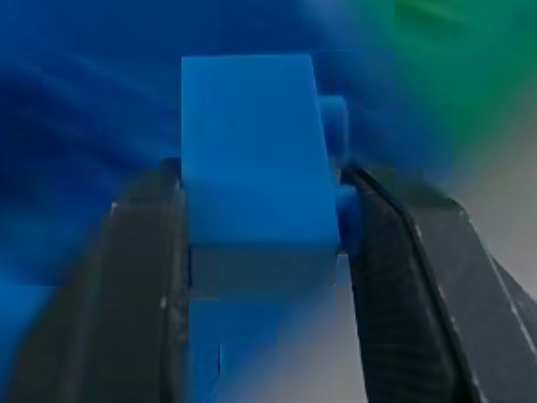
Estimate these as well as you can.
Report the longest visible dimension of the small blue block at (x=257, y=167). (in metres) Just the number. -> 0.034
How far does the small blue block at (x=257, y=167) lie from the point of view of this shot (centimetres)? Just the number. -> 9.2
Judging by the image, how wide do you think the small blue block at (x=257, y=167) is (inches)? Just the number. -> 0.7
